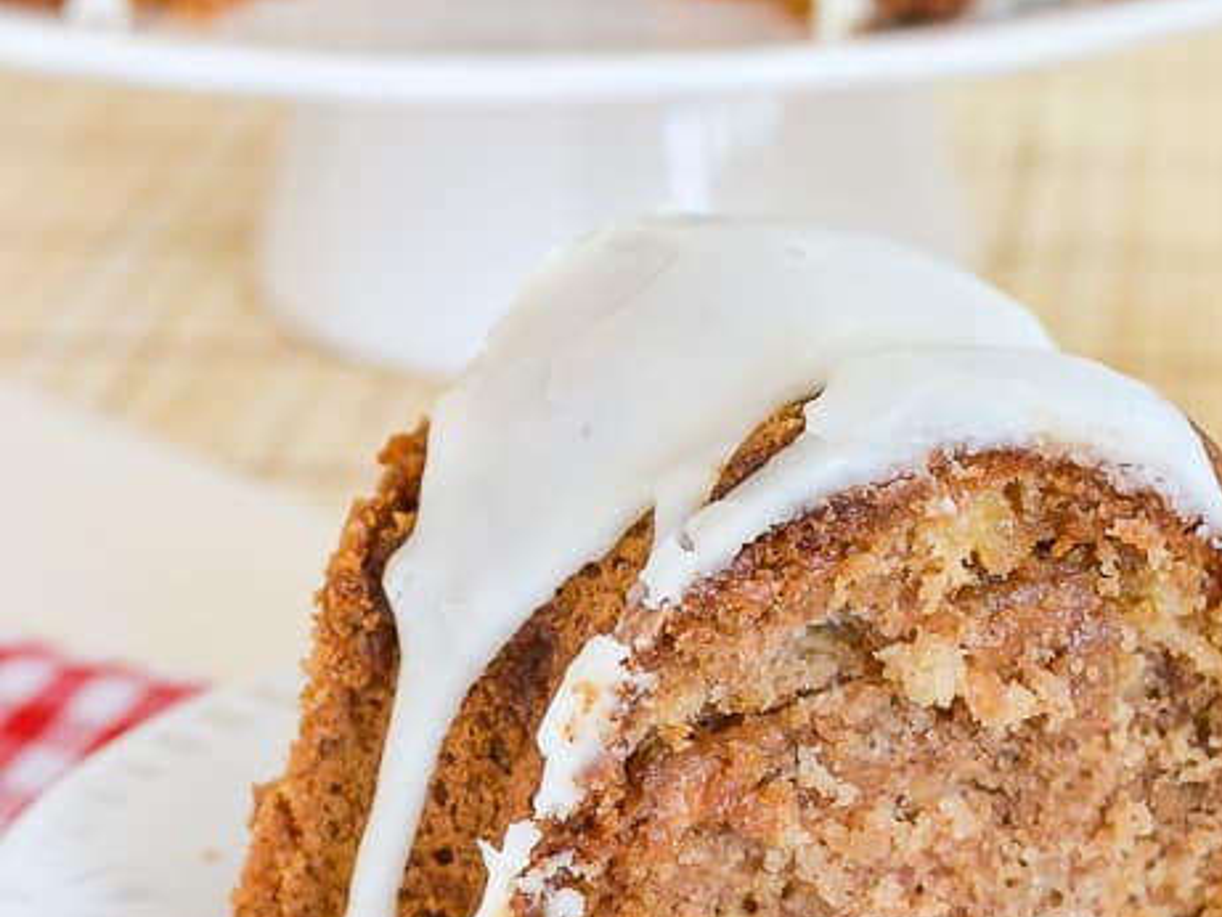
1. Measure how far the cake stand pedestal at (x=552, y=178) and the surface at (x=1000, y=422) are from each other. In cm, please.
36.9
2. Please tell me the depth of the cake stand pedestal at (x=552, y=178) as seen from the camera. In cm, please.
83.9
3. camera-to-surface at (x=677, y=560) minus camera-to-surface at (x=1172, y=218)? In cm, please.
-44.5
